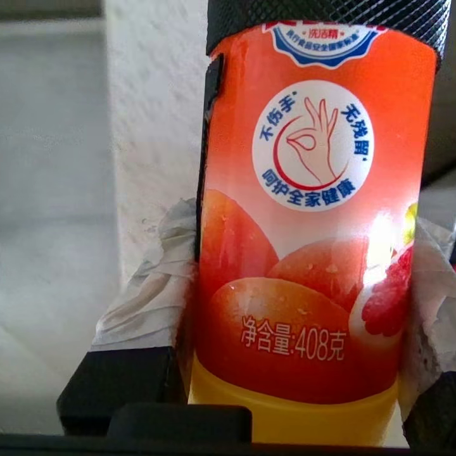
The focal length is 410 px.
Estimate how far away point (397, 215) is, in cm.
9.4
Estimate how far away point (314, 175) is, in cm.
8.8
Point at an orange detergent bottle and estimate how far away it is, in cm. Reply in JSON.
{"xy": [317, 118], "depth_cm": 8.7}
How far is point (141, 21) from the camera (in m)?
0.177
